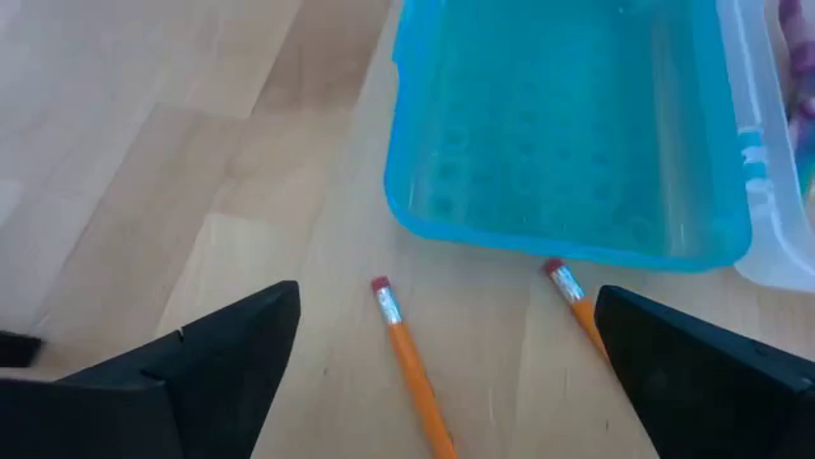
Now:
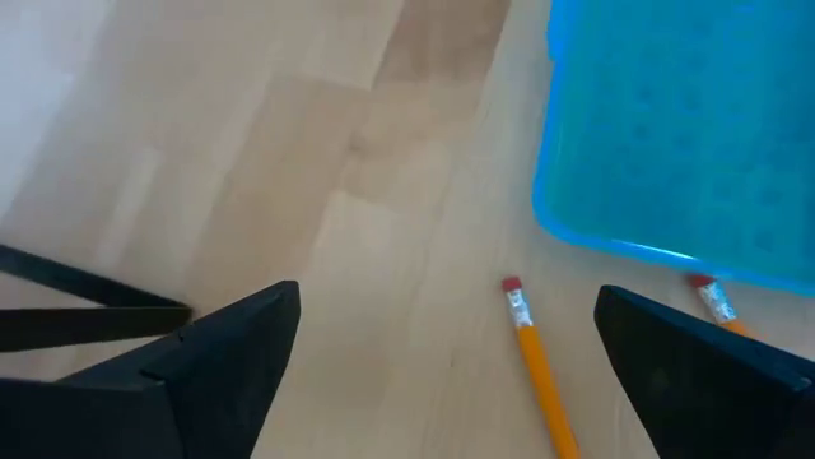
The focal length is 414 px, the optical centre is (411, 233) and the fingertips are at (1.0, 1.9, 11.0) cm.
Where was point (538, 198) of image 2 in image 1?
[392, 195]
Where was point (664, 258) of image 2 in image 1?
[516, 244]
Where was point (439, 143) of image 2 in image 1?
[314, 165]
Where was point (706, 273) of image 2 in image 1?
[557, 257]
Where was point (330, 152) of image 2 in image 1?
[206, 178]
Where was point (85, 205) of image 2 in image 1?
out of view
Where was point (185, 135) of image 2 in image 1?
[54, 168]
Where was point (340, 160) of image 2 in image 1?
[216, 184]
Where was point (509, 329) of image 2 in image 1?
[382, 328]
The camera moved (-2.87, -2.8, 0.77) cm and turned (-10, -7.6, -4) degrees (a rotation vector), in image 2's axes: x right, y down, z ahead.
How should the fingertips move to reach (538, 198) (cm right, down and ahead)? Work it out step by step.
In image 1: (392, 195)
Lens distortion: small
Corrected for the turn = (392, 195) rotated by (10, 7.6, 4) degrees = (453, 121)
Disparity in x = 453 - 538 = -85 px
Pixels from centre = 453 - 411 = 42 px
Depth = (focal length * move right - pixels from centre * move ahead) / disparity = (414 * (-2.87) - 42 * 0.77) / (-85) = (-1188.18 - 32.34) / (-85) = -1220.52 / (-85) = 14.4 cm
Right of the camera = (x - centre x) * depth / focal length = (538 - 411) * 14.4 / 414 = 4.4 cm
Down from the camera = (y - centre y) * depth / focal length = (198 - 233) * 14.4 / 414 = -1.2 cm
From the fingertips = (right, down, depth) - fingertips = (4.4, -1.2, 14.4) - (1.0, 1.9, 11.0) = (3.4, -3.1, 3.4) cm
Would closing now pinch that exact spot? no
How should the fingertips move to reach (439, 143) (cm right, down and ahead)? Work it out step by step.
In image 1: (314, 165)
Lens distortion: small
Corrected for the turn = (314, 165) rotated by (10, 7.6, 4) degrees = (375, 85)
Disparity in x = 375 - 439 = -64 px
Pixels from centre = 375 - 411 = -36 px
Depth = (focal length * move right - pixels from centre * move ahead) / disparity = (414 * (-2.87) - (-36) * 0.77) / (-64) = (-1188.18 - (-27.72)) / (-64) = -1160.46 / (-64) = 18.1 cm
Right of the camera = (x - centre x) * depth / focal length = (439 - 411) * 18.1 / 414 = 1.2 cm
Down from the camera = (y - centre y) * depth / focal length = (143 - 233) * 18.1 / 414 = -3.9 cm
From the fingertips = (right, down, depth) - fingertips = (1.2, -3.9, 18.1) - (1.0, 1.9, 11.0) = (0.2, -5.8, 7.1) cm
Would closing now pinch that exact spot? no
